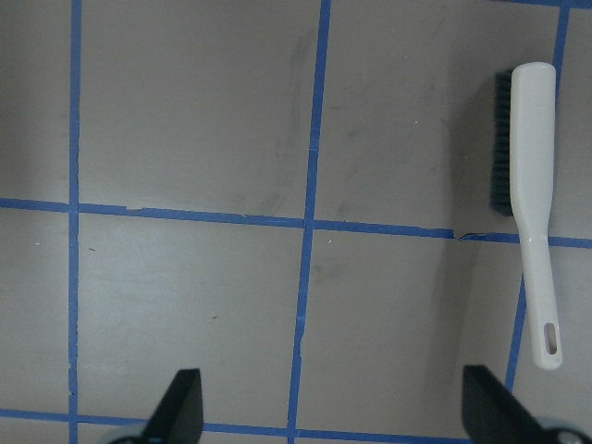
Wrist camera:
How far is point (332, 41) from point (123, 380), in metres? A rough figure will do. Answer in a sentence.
distance from point (332, 41) to point (123, 380) is roughly 0.42 m
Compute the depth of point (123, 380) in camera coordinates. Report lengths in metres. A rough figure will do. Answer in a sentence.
From where the picture was taken, point (123, 380) is about 0.47 m away.
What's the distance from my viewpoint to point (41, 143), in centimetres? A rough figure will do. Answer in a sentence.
Point (41, 143) appears at a camera distance of 43 cm.
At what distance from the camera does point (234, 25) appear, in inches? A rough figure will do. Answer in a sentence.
Along the camera's viewing axis, point (234, 25) is 16 in out.
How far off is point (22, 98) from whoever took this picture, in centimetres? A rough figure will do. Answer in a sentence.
Point (22, 98) lies at roughly 43 cm from the camera.
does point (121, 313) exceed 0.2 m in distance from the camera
yep
